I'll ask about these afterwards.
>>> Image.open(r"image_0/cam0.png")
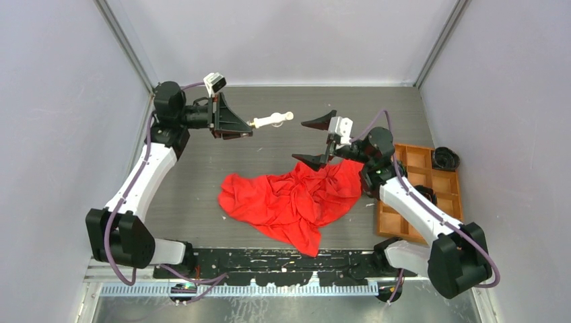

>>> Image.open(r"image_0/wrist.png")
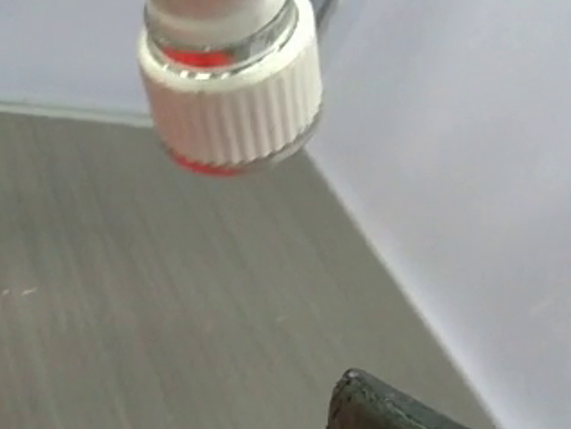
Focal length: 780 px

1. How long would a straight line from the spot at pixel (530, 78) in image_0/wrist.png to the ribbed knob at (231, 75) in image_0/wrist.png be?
roughly 59.4 centimetres
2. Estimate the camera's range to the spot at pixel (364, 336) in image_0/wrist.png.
roughly 69.2 centimetres
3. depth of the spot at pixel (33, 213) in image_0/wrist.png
roughly 62.7 centimetres
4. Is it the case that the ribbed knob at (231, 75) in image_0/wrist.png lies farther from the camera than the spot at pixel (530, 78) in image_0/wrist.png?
no
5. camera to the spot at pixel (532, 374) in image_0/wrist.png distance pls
roughly 67.6 centimetres
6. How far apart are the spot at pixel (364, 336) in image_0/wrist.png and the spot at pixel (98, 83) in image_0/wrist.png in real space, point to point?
roughly 41.0 centimetres
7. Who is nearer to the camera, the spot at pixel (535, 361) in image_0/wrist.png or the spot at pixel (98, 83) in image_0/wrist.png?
the spot at pixel (535, 361) in image_0/wrist.png
